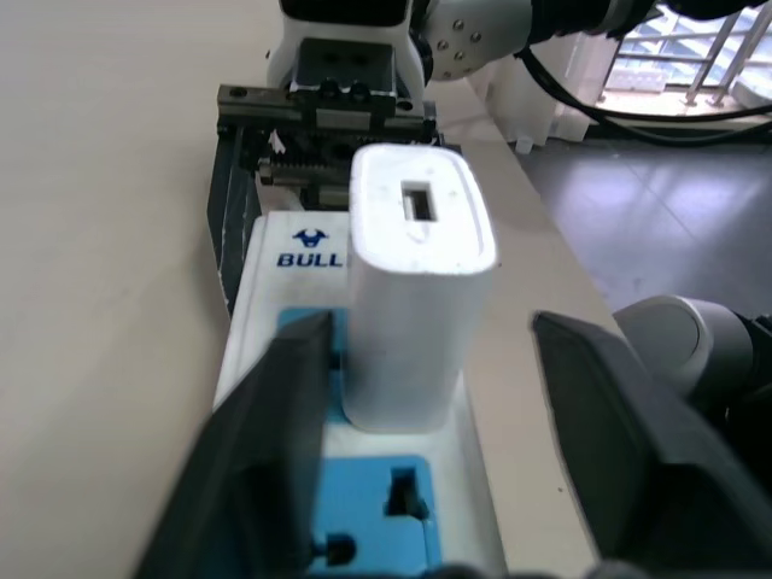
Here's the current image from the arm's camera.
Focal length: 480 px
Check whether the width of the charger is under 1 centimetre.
No
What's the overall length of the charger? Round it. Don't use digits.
Six centimetres
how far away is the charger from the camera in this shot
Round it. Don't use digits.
Eight centimetres
